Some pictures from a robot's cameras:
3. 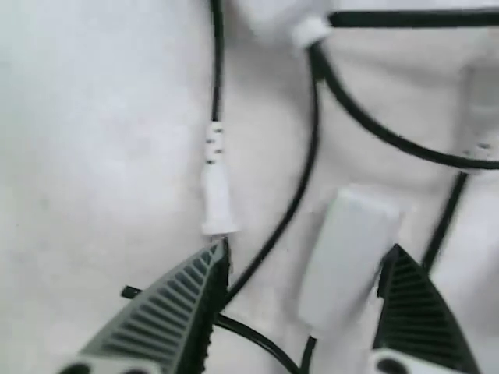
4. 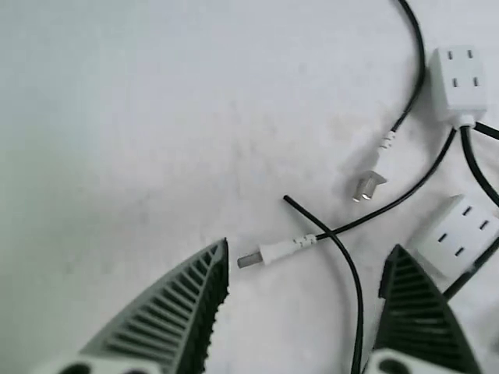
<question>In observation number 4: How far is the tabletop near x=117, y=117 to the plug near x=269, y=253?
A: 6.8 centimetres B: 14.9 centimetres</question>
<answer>B: 14.9 centimetres</answer>
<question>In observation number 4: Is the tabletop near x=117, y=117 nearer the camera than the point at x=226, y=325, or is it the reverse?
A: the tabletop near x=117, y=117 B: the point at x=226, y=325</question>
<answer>B: the point at x=226, y=325</answer>
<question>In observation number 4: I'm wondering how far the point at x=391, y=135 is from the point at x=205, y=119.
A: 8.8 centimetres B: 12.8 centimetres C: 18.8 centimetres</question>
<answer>B: 12.8 centimetres</answer>
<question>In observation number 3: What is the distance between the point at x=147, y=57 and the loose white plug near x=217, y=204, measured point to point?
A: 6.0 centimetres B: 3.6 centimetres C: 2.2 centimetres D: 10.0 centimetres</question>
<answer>A: 6.0 centimetres</answer>
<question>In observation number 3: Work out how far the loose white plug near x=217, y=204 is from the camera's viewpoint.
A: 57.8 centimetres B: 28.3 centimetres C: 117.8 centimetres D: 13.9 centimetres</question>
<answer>D: 13.9 centimetres</answer>
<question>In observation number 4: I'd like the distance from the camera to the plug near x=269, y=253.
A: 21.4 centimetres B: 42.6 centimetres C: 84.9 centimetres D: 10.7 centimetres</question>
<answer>A: 21.4 centimetres</answer>
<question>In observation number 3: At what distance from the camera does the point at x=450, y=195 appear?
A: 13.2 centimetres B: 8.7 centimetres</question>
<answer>A: 13.2 centimetres</answer>
